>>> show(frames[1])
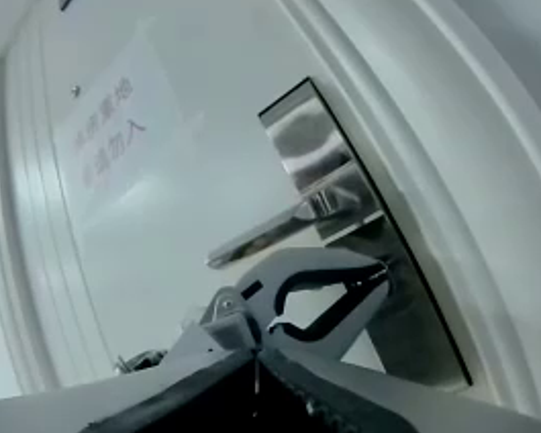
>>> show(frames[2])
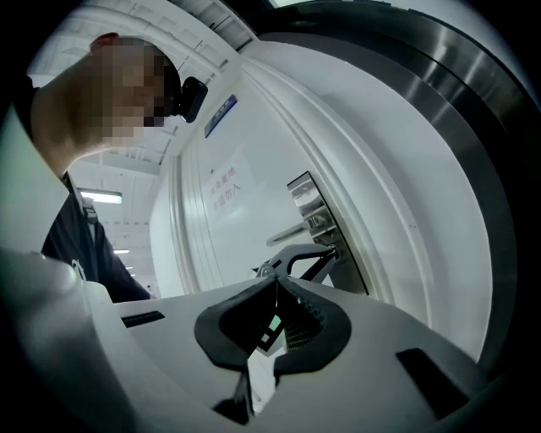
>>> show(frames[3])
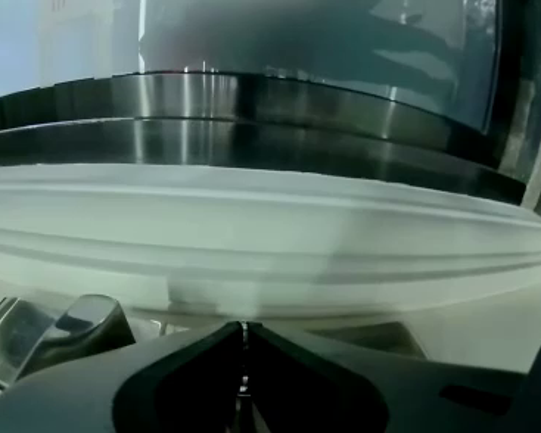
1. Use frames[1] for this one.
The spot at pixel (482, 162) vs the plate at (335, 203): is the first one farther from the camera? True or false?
False
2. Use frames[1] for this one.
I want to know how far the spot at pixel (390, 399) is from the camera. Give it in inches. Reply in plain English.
The depth is 3.0 in.
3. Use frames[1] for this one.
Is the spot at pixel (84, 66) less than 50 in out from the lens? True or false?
True
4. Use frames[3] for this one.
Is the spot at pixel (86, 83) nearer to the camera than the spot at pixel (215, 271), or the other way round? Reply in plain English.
Should be the spot at pixel (215, 271).
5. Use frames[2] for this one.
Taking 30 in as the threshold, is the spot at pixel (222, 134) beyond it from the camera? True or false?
False
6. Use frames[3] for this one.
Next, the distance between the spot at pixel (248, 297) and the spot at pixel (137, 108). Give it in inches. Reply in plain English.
Around 20.2 in, point to point.
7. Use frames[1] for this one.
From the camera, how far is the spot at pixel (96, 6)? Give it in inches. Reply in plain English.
The depth is 19.1 in.
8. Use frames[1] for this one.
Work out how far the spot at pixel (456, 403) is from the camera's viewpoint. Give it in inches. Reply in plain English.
Its depth is about 2.8 in.
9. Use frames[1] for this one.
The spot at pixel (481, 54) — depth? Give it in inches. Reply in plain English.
7.3 in.
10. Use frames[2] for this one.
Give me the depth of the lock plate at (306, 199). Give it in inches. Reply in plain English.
12.2 in.
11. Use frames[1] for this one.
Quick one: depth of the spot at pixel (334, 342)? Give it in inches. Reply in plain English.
Maybe 8.4 in.
